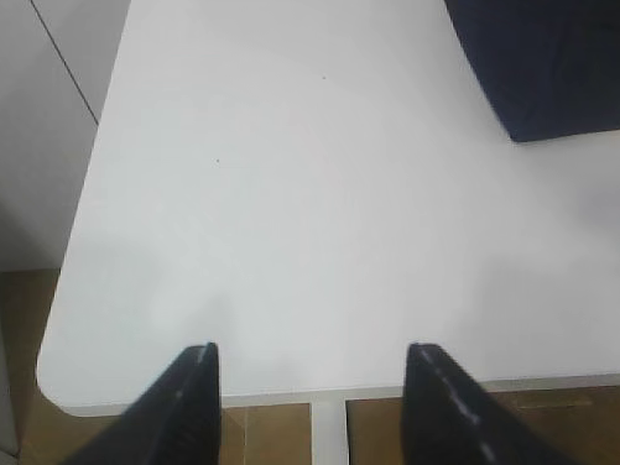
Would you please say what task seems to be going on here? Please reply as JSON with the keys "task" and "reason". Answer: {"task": "unclear", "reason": "The gripper is open over a mostly empty tabletop and is not visibly holding anything."}
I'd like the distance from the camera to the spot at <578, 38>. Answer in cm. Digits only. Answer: 32.0
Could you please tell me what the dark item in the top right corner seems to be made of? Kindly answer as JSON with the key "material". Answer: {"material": "possibly fabric"}
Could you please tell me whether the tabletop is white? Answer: Yes, the tabletop is white.
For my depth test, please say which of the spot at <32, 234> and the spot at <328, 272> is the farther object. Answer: spot at <32, 234>
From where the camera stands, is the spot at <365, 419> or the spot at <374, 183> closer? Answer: spot at <374, 183>
